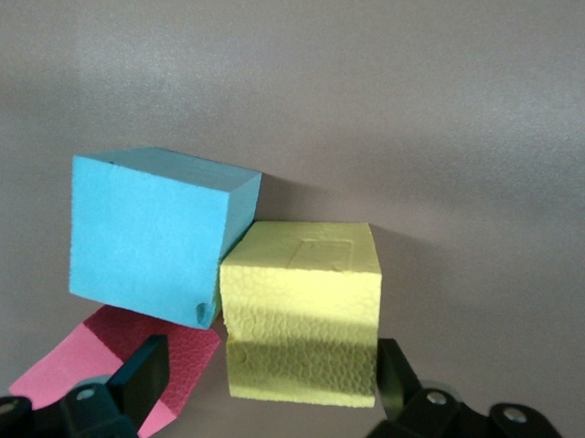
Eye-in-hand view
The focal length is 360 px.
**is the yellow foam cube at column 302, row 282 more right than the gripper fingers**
yep

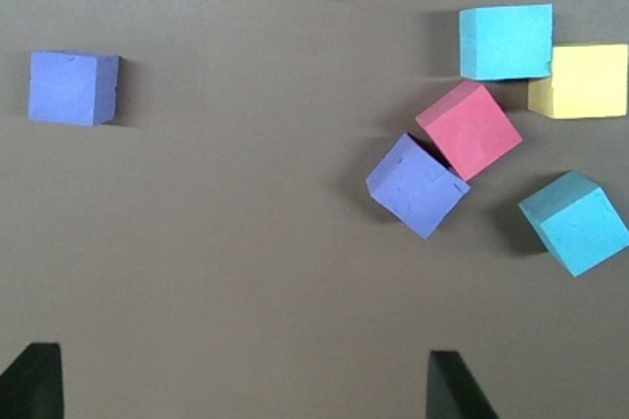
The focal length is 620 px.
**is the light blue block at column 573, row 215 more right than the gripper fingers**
yep

